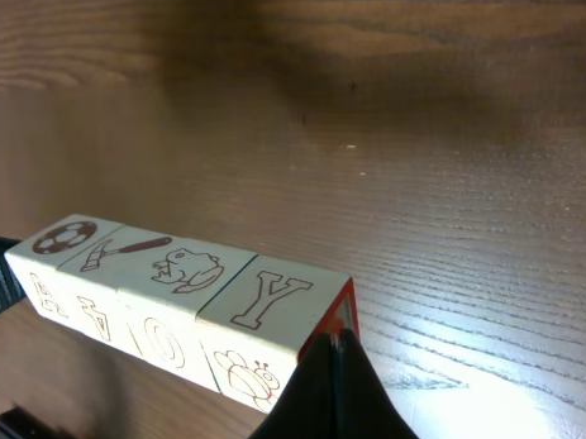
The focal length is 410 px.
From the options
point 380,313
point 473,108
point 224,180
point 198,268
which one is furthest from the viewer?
point 224,180

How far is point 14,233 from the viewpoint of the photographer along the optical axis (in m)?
0.494

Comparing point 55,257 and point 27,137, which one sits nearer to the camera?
point 55,257

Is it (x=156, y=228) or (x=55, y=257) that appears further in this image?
(x=156, y=228)

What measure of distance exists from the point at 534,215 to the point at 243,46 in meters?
0.209

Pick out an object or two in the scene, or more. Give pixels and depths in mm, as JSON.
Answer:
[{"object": "blocks", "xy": [163, 292], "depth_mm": 114}]

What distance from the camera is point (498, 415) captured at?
8.09 inches

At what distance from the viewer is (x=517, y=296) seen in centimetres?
19.5

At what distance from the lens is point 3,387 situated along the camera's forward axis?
554mm

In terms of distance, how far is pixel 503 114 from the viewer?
0.191 metres

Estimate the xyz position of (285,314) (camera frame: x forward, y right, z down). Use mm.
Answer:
(100, -2, 23)

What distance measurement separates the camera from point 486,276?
0.203m

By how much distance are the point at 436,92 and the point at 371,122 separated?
0.127 ft

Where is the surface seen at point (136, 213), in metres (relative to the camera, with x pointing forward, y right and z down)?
(0.363, -0.134, -0.006)

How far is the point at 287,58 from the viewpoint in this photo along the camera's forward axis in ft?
0.851

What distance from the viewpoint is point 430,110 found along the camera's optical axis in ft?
0.693

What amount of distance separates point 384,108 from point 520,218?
0.304 ft

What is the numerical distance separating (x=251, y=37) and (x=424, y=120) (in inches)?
5.28
